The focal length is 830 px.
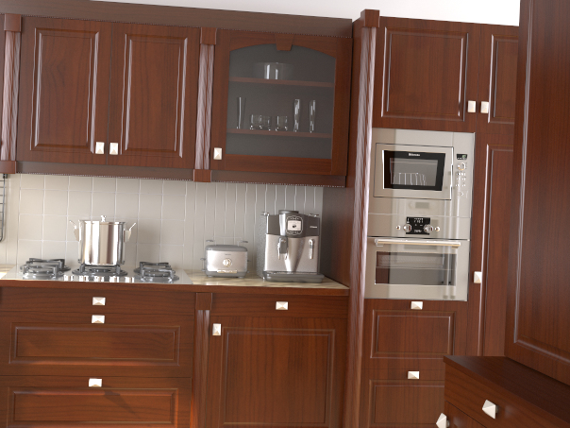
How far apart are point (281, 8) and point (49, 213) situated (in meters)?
1.56

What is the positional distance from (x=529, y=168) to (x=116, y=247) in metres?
2.05

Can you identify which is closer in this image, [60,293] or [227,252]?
[60,293]

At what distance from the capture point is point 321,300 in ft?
12.2

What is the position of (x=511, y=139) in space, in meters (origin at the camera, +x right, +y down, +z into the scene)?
(1.03, -0.34, 3.88)

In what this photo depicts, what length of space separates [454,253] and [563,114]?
1.77 m

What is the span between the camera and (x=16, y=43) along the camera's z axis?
11.5 feet

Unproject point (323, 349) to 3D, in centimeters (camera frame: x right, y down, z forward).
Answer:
(17, 60, 374)

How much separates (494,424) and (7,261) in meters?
2.69

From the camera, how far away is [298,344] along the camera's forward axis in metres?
3.72

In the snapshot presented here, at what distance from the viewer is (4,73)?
11.5 ft

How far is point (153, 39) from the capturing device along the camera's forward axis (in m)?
3.66

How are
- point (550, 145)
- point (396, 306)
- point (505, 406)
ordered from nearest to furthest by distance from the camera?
1. point (505, 406)
2. point (550, 145)
3. point (396, 306)

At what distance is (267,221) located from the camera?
3892mm

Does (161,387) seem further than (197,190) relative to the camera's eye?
No

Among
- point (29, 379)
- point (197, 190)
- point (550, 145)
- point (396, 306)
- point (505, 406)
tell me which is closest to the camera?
point (505, 406)

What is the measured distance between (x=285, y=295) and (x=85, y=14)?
4.98 feet

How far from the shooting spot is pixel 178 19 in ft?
12.1

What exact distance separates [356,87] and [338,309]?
1.00 metres

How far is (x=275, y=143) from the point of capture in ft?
12.4

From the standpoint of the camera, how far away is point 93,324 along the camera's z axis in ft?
11.6

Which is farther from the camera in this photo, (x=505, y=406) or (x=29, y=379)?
(x=29, y=379)

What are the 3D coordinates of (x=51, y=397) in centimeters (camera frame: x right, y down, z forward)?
(-99, 78, 351)
